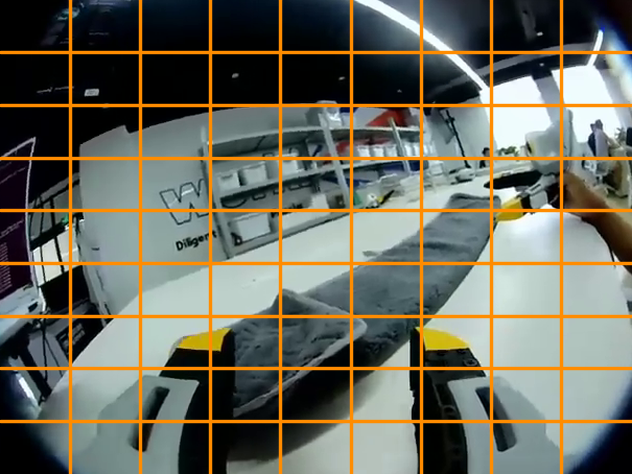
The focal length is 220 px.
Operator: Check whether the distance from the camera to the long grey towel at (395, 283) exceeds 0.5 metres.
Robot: no
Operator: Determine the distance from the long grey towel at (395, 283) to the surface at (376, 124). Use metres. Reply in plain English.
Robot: About 4.74 metres, straight-line.
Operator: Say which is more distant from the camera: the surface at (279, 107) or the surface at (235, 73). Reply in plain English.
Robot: The surface at (279, 107) is deeper.
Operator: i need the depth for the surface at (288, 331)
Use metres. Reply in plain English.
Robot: 0.19 metres from the camera.
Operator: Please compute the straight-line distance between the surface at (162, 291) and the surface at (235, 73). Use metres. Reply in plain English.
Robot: Estimated: 2.43 metres.
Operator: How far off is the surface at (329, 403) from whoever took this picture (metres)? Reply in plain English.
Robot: Close to 0.11 metres.
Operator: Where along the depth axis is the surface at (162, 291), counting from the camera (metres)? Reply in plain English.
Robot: The surface at (162, 291) sits about 0.63 metres away.
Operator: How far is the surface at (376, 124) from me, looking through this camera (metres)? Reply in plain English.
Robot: It's about 4.14 metres away.
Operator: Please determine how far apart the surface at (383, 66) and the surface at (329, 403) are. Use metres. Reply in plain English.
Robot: Roughly 4.15 metres.
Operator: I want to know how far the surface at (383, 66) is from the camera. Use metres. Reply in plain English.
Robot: I'd say 2.78 metres.
